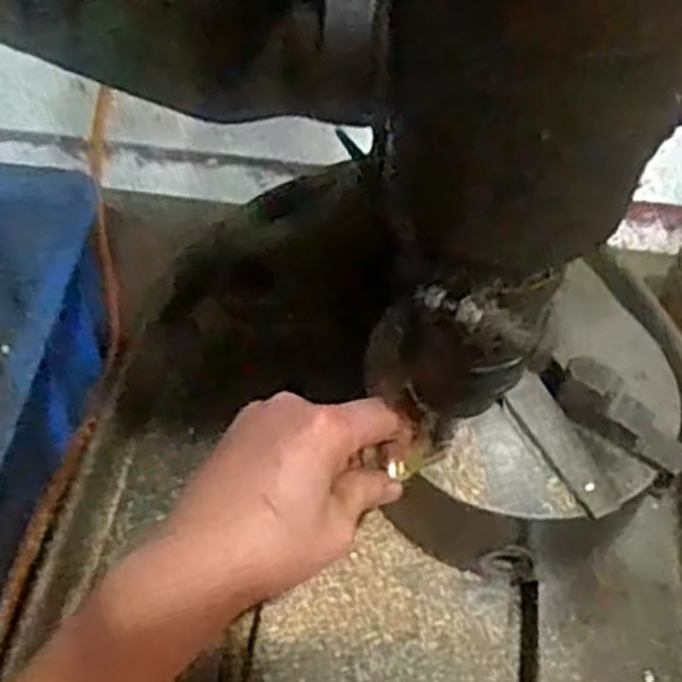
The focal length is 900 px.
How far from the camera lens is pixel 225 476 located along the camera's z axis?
0.358 m

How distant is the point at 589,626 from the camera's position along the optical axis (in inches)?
17.94

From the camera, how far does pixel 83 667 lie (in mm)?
310

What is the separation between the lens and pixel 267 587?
0.348 metres

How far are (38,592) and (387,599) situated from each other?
7.26 inches

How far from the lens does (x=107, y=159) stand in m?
1.477

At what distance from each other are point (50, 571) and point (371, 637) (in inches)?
6.99

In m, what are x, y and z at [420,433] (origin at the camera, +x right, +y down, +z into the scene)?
(0.039, 0.045, 0.434)

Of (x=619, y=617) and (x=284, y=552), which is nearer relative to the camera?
(x=284, y=552)

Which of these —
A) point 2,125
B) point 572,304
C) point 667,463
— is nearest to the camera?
point 667,463

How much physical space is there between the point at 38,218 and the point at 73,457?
0.150 meters

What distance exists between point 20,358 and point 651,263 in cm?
48.9

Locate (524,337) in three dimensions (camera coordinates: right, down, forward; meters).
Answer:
(0.061, -0.001, 0.299)

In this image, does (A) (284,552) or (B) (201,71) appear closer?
(A) (284,552)

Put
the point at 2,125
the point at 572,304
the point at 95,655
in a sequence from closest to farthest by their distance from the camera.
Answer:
the point at 95,655
the point at 572,304
the point at 2,125

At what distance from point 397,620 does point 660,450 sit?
156 millimetres

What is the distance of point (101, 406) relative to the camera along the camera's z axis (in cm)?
55.0

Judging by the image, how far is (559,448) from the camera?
0.436 metres

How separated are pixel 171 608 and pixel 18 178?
1.022 ft

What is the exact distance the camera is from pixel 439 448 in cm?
43.1

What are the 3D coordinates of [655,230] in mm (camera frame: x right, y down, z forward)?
(505, -177, 1444)

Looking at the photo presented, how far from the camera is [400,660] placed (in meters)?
0.440

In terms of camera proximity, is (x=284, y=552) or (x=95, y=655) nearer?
(x=95, y=655)
